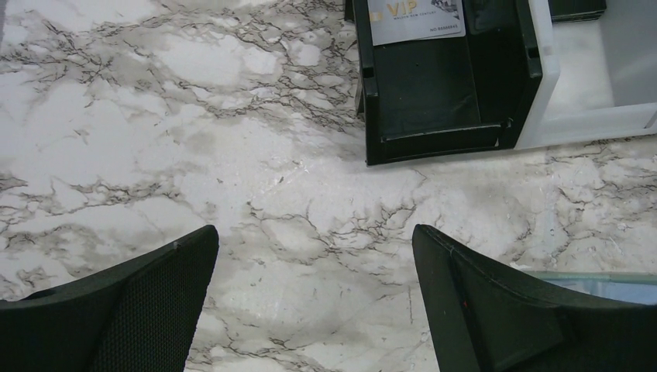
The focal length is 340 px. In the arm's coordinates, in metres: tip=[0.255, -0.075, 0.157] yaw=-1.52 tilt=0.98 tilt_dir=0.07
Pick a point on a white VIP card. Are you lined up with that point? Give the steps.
White VIP card: pixel (404, 19)
Spot straight below the gripper: (326, 228)
Gap right in the picture ≈ 0.073 m
Gap up in the picture ≈ 0.188 m
Picture right, in the arm's axes = (cos(yaw), sin(yaw)) = (cos(-1.52), sin(-1.52)) = (0.051, -0.999)
Picture up, in the arm's axes = (-sin(yaw), cos(yaw)) = (0.999, 0.051)
Move = gap right * picture right + gap up * picture up = 0.073 * (0.051, -0.999) + 0.188 * (0.999, 0.051) = (0.192, -0.063) m
Goal = tip + move = (0.255, -0.075) + (0.192, -0.063) = (0.447, -0.138) m
Length of the move = sqrt(0.192^2 + (-0.063)^2) = 0.202 m
Lined up (within 0.02 m)? 0.202 >= 0.02, so no
